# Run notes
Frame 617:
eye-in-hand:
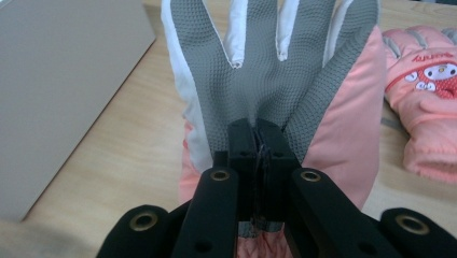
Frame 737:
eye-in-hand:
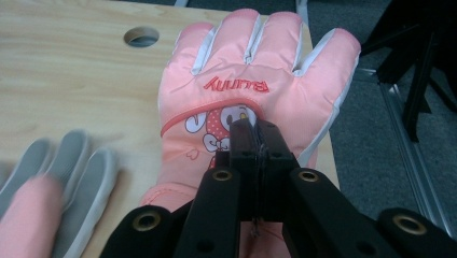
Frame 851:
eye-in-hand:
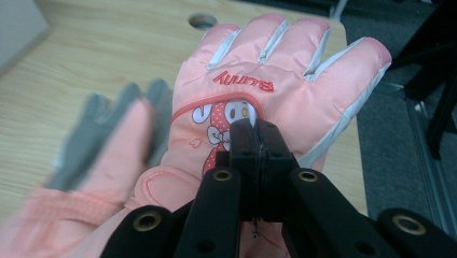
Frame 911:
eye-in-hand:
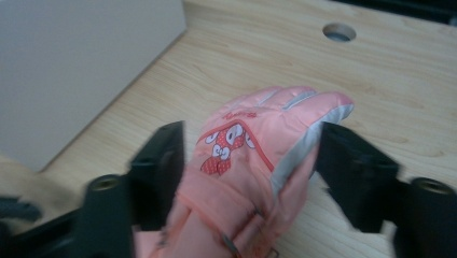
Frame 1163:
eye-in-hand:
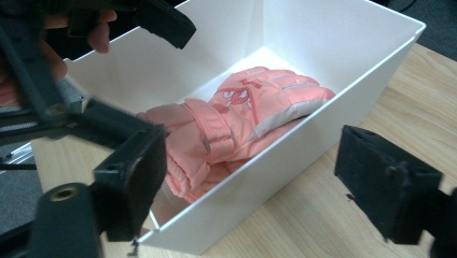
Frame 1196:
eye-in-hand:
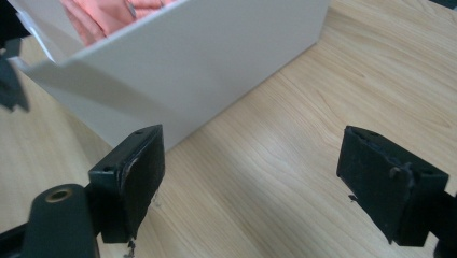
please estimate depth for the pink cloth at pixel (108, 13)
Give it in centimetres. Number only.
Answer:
15.7
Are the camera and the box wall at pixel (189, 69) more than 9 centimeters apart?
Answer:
yes
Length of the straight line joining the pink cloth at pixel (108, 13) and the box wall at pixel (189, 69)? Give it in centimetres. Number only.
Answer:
6.6
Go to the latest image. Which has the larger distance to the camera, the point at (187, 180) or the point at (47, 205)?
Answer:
point at (187, 180)
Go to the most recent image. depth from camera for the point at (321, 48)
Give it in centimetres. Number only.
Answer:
31.3
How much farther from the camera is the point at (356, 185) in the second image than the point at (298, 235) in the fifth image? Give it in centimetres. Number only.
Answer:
61.8
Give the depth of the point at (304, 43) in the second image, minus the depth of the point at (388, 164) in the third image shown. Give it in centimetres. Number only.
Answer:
-62.3
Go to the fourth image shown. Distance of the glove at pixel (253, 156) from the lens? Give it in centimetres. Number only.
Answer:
15.0
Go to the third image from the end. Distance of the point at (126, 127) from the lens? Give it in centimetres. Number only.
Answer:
27.3
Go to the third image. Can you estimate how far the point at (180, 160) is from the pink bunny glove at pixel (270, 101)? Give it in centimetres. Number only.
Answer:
6.1
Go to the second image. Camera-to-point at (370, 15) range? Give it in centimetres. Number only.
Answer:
152.3
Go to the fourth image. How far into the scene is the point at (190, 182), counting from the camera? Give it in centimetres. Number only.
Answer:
13.9
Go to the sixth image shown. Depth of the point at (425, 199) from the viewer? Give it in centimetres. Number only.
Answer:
6.3
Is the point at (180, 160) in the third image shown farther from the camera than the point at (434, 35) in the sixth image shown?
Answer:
no
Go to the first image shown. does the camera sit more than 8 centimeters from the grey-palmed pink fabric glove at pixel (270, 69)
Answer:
yes
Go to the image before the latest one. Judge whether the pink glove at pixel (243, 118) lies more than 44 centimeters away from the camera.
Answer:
no
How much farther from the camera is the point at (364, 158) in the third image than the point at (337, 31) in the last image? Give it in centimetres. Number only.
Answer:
65.1
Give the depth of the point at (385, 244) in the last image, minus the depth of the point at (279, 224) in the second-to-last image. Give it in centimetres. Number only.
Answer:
-7.4
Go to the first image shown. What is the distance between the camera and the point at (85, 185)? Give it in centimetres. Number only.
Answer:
24.5
